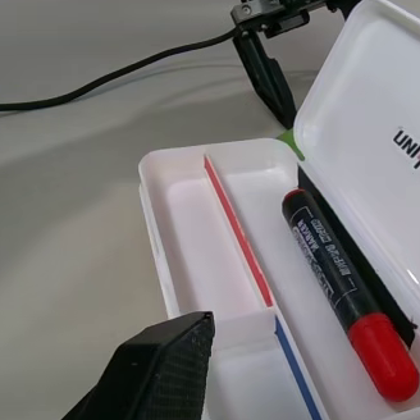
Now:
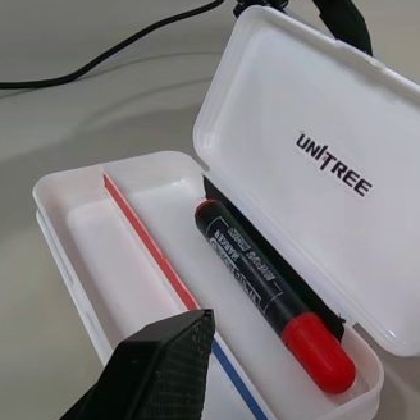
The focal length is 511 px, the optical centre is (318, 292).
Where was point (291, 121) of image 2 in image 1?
[391, 116]
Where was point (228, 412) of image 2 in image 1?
[283, 402]
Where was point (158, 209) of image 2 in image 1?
[249, 193]
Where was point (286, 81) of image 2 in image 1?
[390, 75]
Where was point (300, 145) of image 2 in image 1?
[397, 141]
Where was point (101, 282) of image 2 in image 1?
[186, 256]
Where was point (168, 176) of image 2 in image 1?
[264, 162]
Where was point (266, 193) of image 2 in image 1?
[356, 188]
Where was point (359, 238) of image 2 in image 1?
out of view
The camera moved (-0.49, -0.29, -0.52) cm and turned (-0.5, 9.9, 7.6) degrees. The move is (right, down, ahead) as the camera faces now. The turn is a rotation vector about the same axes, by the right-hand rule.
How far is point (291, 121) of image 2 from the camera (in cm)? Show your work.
Same point in image 1: (391, 116)
Lens distortion: small
Without the rotation = (391, 116) rotated by (0.5, -9.9, -7.6) degrees = (278, 110)
Shift in x = 278 - 291 = -13 px
Pixels from centre = 278 - 318 = -40 px
Depth = (focal length × move right - pixels from centre × move ahead) / shift = (511 × (-0.49) - (-40) × (-0.52)) / (-13) = (-250.39 - 20.8) / (-13) = -271.19 / (-13) = 20.9 cm
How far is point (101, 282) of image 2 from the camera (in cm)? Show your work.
Same point in image 1: (186, 256)
Lens distortion: small
Without the rotation = (186, 256) rotated by (0.5, -9.9, -7.6) degrees = (82, 274)
Shift in x = 82 - 101 = -19 px
Pixels from centre = 82 - 318 = -236 px
Depth = (focal length × move right - pixels from centre × move ahead) / shift = (511 × (-0.49) - (-236) × (-0.52)) / (-19) = (-250.39 - 122.72) / (-19) = -373.11 / (-19) = 19.6 cm
